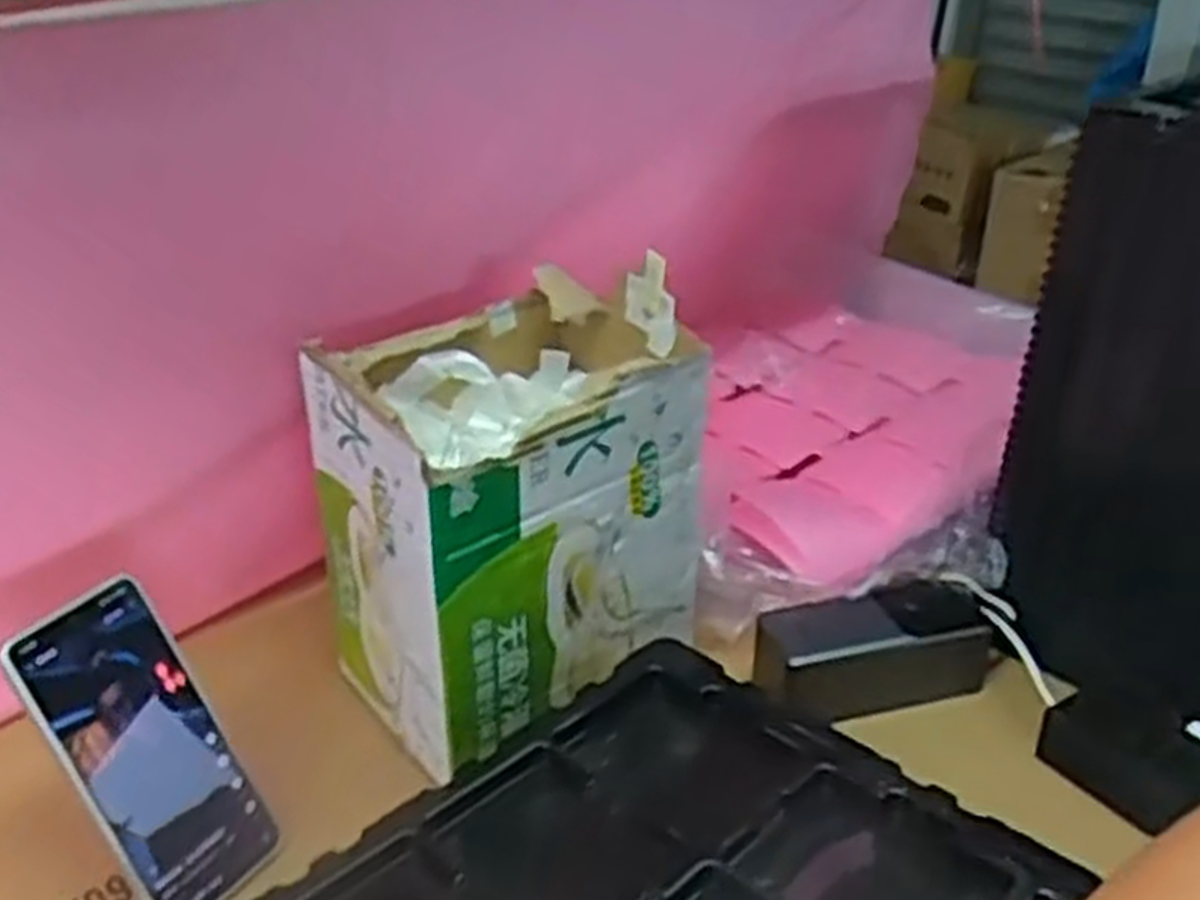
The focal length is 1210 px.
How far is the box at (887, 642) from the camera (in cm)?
72.4
